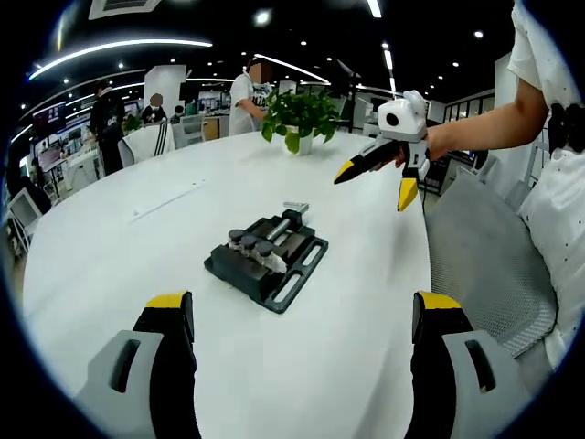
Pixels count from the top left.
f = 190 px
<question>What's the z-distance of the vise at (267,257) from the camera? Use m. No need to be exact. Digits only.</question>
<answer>0.22</answer>
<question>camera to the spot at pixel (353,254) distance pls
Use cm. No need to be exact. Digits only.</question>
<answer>31</answer>
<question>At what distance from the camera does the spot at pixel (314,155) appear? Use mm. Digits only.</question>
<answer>870</answer>
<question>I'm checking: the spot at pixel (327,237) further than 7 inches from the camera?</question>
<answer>yep</answer>
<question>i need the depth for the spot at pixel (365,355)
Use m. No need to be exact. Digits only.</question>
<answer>0.16</answer>
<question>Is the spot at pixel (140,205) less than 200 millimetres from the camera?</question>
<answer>nope</answer>
